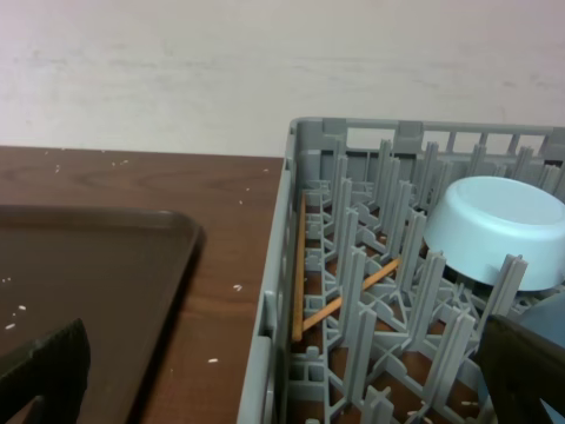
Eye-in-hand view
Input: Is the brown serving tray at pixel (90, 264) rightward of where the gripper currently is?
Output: Nope.
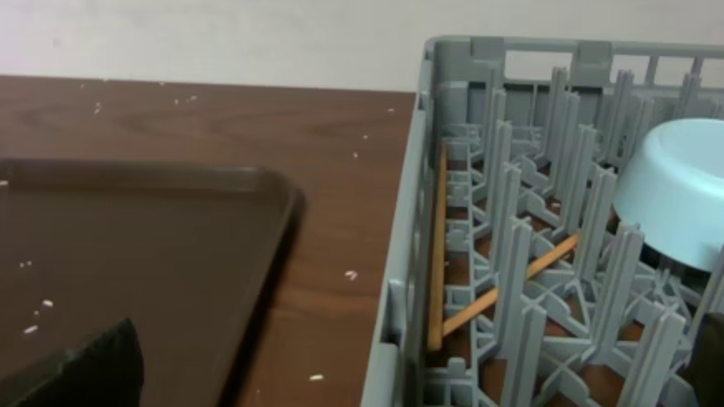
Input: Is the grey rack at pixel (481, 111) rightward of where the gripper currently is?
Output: Yep.
